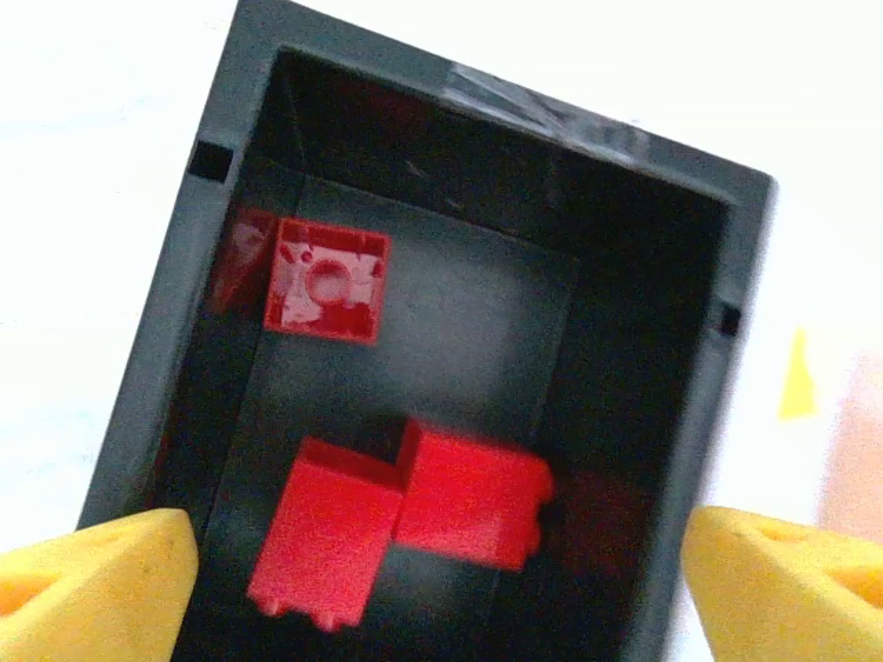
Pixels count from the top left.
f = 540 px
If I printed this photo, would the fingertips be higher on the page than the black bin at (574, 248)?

no

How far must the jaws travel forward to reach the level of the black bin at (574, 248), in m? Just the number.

0.107

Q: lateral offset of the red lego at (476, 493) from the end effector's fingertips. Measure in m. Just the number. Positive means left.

-0.011

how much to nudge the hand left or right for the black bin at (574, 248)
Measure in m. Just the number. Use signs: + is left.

-0.047

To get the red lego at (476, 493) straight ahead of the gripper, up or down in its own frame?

down

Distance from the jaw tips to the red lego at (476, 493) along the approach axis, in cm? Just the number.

4.9

